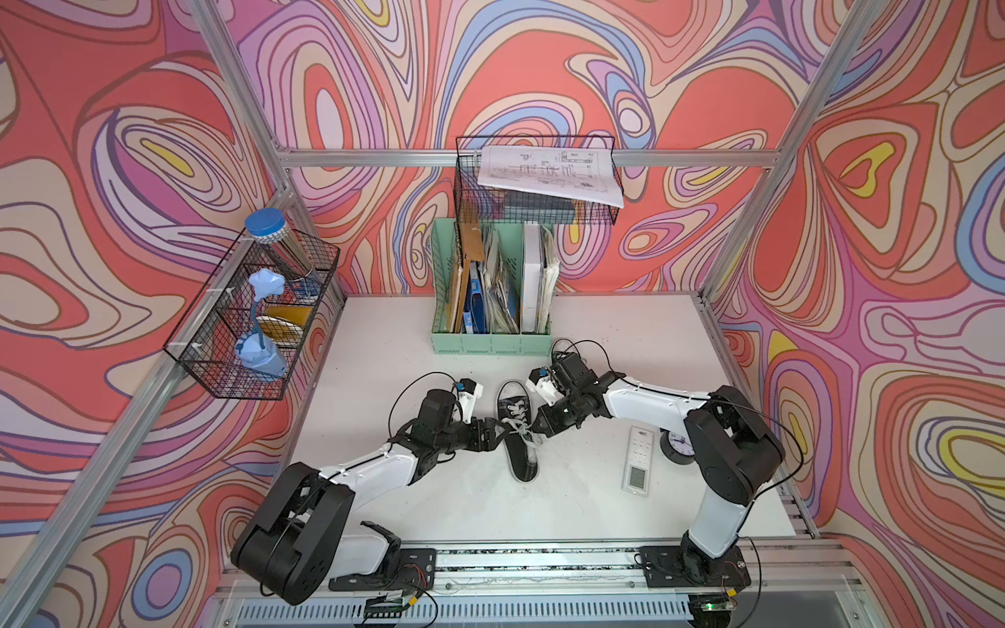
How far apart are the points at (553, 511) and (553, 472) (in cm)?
8.4
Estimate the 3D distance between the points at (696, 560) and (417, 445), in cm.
51.8
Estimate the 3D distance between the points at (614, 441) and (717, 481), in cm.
42.6
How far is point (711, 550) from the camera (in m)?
0.625
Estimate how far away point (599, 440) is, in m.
0.919
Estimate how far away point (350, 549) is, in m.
0.539
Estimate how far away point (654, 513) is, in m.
0.850
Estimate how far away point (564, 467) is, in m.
0.882
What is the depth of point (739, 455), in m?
0.485
